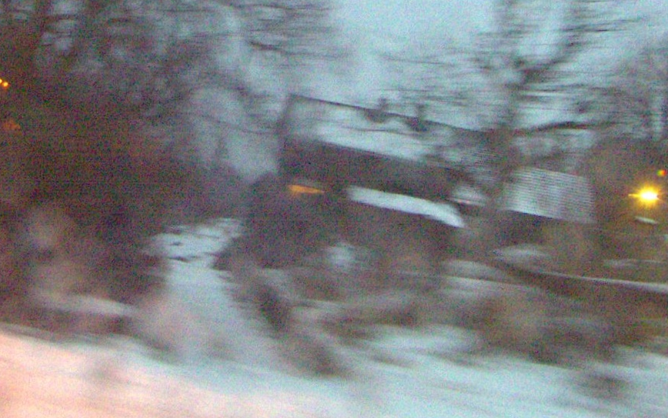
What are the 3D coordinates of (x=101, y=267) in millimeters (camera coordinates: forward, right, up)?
(7687, -2443, -588)

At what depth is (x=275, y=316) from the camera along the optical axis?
15.5 m

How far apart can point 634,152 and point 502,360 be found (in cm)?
294

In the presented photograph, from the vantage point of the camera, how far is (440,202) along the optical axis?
150 ft

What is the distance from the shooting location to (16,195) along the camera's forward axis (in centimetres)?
715

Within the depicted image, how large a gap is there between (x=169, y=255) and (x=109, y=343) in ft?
6.01

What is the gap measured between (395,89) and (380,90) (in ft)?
1.07

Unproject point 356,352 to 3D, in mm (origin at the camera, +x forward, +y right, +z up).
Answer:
(8745, 235, -1575)

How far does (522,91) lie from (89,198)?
36.0 ft

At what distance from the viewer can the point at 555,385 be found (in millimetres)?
7163

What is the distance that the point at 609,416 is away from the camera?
653 centimetres

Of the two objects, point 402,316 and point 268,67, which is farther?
point 268,67

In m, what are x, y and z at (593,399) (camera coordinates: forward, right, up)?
(6.69, 2.12, -1.53)

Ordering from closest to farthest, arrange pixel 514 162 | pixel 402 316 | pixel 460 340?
1. pixel 460 340
2. pixel 402 316
3. pixel 514 162

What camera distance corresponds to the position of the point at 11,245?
7830 millimetres

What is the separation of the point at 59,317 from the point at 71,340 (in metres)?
0.29

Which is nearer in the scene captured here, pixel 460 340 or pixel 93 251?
pixel 93 251

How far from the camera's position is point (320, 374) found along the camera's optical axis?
8.96 m

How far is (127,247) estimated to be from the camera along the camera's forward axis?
819 cm

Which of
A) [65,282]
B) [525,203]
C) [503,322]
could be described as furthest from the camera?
[525,203]

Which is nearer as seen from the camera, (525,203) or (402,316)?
(402,316)

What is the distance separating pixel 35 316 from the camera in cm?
706

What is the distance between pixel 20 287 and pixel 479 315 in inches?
210
